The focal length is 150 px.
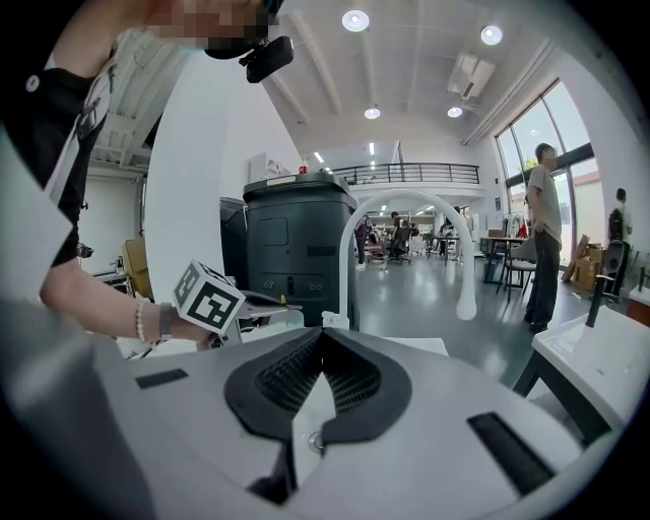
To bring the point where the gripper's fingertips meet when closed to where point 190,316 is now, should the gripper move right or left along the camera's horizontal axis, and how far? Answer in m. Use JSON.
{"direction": "left", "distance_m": 0.159}

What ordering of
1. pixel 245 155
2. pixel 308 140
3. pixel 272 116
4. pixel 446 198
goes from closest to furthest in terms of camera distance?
pixel 245 155 → pixel 272 116 → pixel 446 198 → pixel 308 140

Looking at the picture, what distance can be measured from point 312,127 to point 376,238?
4.478m

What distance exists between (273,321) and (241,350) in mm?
214

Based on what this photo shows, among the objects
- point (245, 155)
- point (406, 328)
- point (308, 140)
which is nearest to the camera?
point (406, 328)

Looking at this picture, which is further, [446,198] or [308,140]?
[308,140]

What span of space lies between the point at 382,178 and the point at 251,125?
4.376 metres

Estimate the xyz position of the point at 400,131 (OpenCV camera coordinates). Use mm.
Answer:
(2500, -4097, 3953)

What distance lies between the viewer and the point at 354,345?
3.10 inches

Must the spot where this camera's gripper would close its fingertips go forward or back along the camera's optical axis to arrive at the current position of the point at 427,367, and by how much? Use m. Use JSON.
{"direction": "back", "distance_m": 0.053}

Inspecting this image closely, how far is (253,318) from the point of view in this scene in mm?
232

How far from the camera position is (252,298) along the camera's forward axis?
0.286 m

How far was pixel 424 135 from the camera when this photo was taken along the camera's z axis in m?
3.782

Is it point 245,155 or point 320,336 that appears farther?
point 245,155

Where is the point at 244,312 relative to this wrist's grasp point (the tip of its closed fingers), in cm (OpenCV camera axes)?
(-11.7, 3.5, 10.4)

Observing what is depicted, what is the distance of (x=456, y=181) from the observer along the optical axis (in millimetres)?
3796

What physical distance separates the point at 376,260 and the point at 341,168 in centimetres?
376.5

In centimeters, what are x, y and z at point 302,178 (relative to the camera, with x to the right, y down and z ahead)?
(-9.1, -30.4, 56.5)

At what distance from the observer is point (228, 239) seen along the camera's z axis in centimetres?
91.4

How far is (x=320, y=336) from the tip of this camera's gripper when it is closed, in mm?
10

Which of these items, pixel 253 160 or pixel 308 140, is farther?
pixel 308 140

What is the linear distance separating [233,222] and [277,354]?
1077 mm

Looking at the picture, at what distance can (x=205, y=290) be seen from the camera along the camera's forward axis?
0.514 feet

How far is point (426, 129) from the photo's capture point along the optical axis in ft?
12.037

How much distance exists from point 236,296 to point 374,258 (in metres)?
4.245

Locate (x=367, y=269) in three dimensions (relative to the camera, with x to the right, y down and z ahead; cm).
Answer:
(94.8, 33.1, 338.2)

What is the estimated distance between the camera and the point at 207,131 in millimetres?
404
